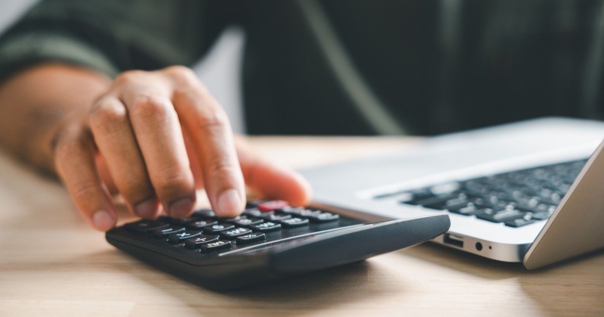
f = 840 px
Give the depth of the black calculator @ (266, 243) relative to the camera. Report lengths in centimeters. ~45.3 centimeters.
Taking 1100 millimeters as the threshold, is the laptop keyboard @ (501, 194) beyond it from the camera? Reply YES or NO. NO.
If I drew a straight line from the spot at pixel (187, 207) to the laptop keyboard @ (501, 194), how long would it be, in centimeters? ~20.3 centimeters.
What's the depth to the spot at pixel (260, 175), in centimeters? ~62.5 centimeters.
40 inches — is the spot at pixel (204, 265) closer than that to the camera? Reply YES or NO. YES.
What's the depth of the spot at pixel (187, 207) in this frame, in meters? ~0.540 meters.
